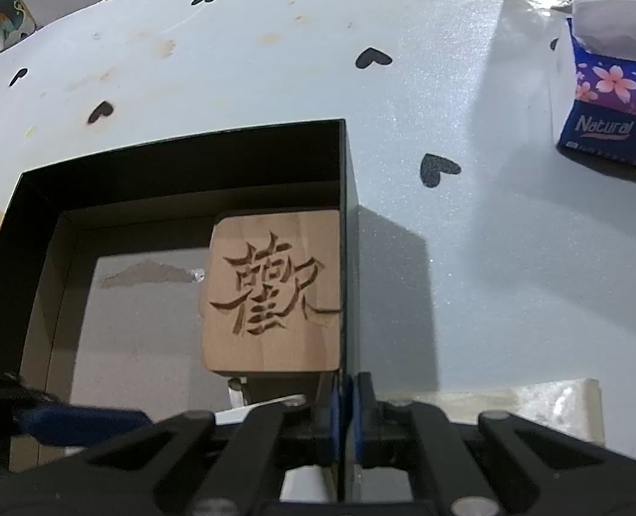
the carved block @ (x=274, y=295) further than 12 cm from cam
yep
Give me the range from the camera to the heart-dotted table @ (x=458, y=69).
Its depth is about 29.0 cm.
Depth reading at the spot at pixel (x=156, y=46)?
Its depth is about 37.4 cm.
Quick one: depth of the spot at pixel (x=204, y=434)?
Close to 8.5 cm.
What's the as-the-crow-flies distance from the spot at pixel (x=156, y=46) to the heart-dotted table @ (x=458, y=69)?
About 28.0 cm.
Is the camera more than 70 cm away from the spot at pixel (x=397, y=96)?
nope
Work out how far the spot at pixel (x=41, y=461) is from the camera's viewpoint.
About 20.0 cm.
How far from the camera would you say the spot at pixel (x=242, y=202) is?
24.5 cm or so.
